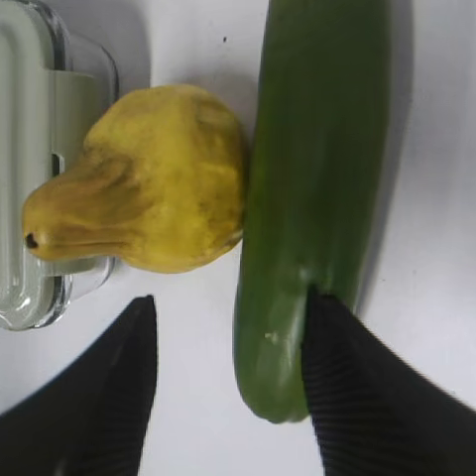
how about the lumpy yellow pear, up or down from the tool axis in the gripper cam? up
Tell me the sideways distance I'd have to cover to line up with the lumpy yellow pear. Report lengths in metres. left: 0.025
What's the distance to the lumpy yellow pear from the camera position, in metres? 0.162
